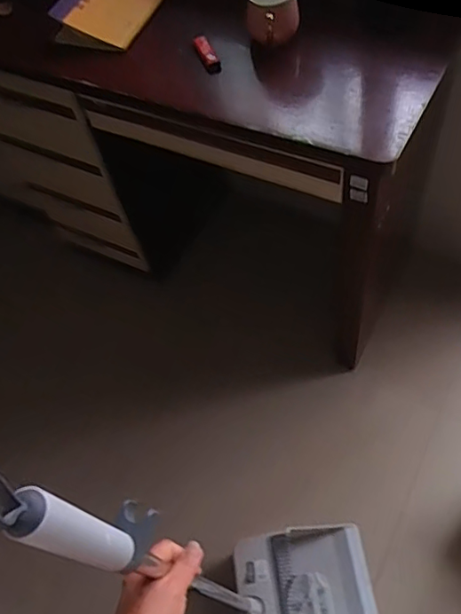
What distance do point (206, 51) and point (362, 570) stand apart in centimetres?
101.0

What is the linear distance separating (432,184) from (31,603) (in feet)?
5.046

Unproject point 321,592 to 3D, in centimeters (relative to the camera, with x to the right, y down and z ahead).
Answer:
(17.8, 56.2, 109.5)

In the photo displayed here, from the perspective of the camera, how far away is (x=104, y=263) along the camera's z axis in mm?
1546

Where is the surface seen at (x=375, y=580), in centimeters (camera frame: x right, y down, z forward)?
(29.1, 55.0, 111.6)

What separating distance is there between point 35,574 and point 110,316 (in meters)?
0.739

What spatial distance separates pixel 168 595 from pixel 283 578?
68.1 centimetres

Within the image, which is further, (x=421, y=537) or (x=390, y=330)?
(x=390, y=330)

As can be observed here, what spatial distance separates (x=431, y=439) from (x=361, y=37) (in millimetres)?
811

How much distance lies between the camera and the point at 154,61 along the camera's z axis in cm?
99.9

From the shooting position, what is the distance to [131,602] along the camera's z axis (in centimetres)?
47.2

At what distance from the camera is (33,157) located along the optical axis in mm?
1292

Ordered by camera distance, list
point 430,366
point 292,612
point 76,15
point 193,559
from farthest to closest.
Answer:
1. point 430,366
2. point 292,612
3. point 76,15
4. point 193,559

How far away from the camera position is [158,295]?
151.7 cm

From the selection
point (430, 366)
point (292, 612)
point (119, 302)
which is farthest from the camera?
point (119, 302)

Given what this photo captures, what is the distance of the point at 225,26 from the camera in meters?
1.015

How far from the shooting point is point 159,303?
59.86 inches

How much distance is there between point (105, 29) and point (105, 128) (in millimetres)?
190

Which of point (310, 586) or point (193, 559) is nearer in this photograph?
point (193, 559)

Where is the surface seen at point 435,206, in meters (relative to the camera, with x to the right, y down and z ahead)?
(0.504, -0.248, 1.344)

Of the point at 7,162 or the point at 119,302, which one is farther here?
the point at 119,302

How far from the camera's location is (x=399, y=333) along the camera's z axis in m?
1.376

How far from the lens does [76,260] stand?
1520mm
